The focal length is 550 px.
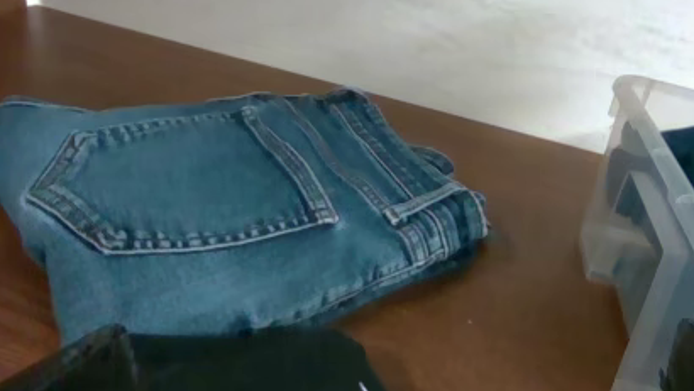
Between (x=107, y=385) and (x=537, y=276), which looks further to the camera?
(x=537, y=276)

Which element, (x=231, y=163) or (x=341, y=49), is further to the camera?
(x=341, y=49)

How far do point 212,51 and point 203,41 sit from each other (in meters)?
0.017

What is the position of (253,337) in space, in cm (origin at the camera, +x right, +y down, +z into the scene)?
(-4.4, 6.7, 27.4)

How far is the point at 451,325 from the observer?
0.347 meters

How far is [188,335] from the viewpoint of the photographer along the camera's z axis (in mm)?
271

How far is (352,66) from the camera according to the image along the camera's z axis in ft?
2.079

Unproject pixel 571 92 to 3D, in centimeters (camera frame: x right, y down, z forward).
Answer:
(24.5, -11.2, 57.1)

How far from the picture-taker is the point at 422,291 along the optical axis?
370 mm

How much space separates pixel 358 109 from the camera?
1.543 ft

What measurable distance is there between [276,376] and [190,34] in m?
0.531

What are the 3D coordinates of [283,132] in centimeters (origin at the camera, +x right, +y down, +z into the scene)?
(-4.5, -4.6, 40.9)

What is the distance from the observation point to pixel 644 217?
12.90 inches

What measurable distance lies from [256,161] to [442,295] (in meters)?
0.152

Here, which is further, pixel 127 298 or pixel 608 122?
pixel 608 122

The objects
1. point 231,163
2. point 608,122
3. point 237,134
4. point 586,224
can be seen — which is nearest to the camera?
point 231,163

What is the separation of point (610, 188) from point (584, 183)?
0.159 meters

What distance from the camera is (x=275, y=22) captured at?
63.4 centimetres

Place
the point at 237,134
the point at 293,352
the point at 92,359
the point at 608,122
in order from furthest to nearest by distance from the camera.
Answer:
the point at 608,122 > the point at 237,134 > the point at 293,352 > the point at 92,359

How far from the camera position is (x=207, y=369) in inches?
9.54

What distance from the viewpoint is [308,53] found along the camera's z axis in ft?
2.104

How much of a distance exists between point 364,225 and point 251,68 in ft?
1.227

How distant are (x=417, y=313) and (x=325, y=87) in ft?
1.156
